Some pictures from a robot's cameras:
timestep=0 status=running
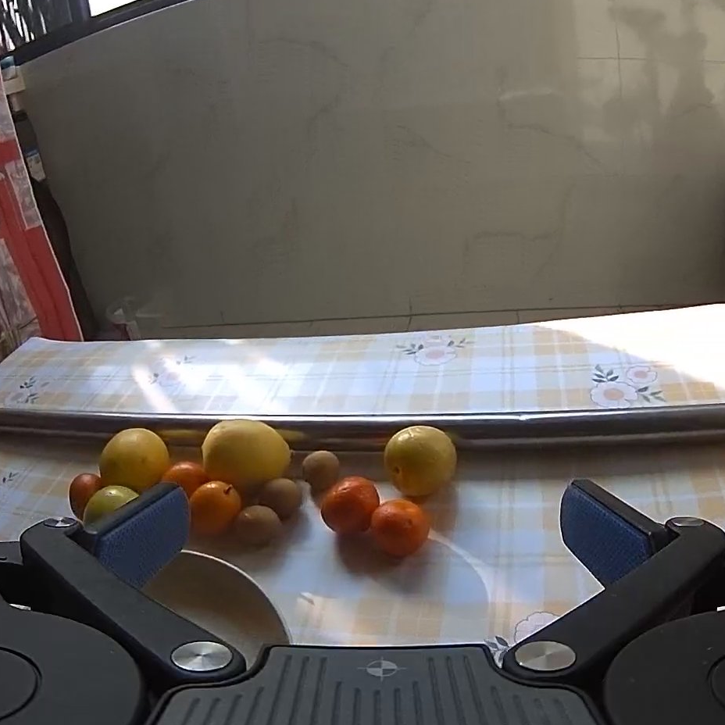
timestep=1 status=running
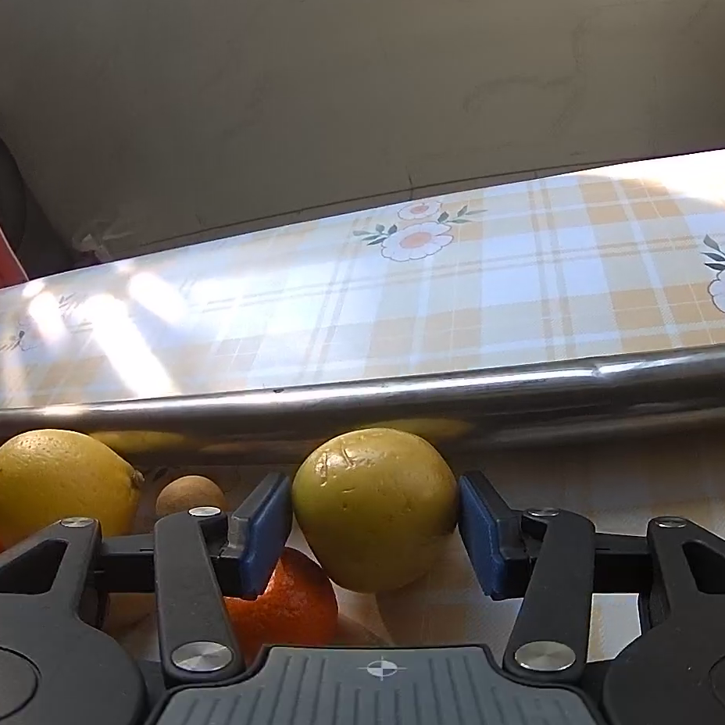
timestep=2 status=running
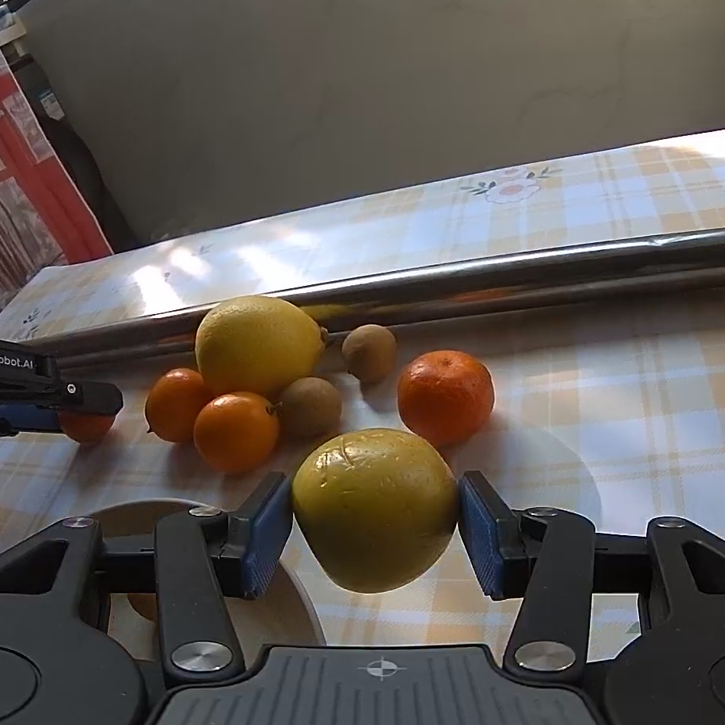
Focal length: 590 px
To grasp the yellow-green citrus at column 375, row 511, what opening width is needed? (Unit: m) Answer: 0.037 metres
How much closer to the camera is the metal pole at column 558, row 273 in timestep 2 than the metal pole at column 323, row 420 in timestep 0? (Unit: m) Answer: 0.169 metres
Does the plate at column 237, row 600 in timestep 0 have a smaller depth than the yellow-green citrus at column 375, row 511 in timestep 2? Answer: no
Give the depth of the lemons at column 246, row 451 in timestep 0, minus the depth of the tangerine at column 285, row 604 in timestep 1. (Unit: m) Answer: 0.253 metres
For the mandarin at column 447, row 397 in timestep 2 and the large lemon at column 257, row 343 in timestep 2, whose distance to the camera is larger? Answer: the large lemon
